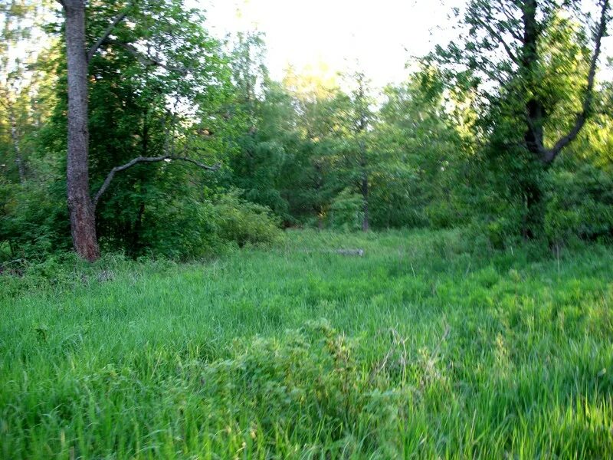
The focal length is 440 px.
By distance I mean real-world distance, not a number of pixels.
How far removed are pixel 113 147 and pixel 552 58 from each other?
12341mm

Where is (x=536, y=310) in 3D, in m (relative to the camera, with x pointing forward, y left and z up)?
(5.62, -2.95, -1.03)

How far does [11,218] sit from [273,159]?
17.9 m

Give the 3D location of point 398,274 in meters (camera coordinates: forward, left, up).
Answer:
(9.16, -1.93, -0.92)

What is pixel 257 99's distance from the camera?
99.8ft

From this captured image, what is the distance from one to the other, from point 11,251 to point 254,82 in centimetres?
2120

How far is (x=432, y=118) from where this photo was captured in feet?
36.9

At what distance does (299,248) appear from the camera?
16.5 m

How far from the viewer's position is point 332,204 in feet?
88.3

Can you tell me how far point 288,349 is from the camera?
3.73m

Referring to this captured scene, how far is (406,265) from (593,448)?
7244mm

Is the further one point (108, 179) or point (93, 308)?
point (108, 179)

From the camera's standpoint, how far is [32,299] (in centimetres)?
735

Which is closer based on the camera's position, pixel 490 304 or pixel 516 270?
pixel 490 304

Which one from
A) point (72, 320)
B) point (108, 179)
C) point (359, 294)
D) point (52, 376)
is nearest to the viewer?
point (52, 376)

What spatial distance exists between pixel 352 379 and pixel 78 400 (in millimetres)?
2064

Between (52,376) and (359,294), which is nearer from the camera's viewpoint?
(52,376)

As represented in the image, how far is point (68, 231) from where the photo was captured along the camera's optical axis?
1317 centimetres

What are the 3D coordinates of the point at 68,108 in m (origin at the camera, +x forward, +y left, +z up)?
(11.88, 6.44, 3.29)

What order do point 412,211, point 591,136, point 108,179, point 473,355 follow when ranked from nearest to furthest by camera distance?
1. point 473,355
2. point 591,136
3. point 108,179
4. point 412,211

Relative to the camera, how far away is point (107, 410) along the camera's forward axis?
2967 millimetres

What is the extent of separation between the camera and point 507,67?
10445 mm

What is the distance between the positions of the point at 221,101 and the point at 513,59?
28.7 feet
